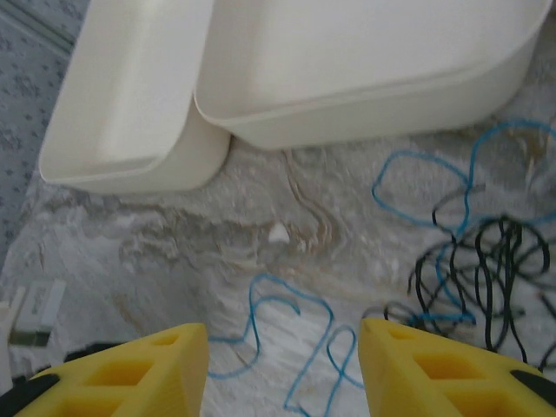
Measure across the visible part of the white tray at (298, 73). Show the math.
Actual size ≈ 24.6 cm
Opposite edges: (201, 74), (524, 74)
Size in pixels = 524 − 201 = 323 px
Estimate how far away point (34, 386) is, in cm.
6.2
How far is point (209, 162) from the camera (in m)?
0.337
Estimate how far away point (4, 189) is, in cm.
61.7
